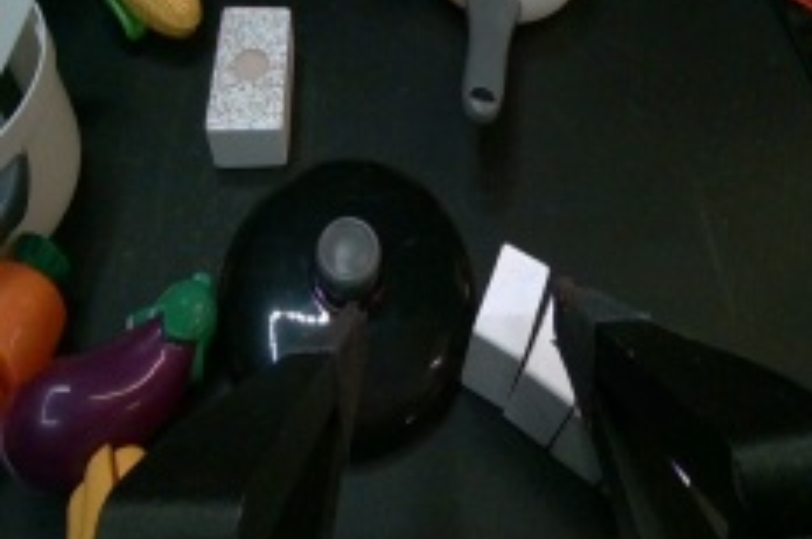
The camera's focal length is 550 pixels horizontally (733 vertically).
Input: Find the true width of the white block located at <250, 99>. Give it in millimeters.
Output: 39
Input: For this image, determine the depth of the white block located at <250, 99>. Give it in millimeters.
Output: 269
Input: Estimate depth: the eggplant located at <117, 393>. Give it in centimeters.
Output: 18.5
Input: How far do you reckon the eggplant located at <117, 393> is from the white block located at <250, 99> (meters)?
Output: 0.124
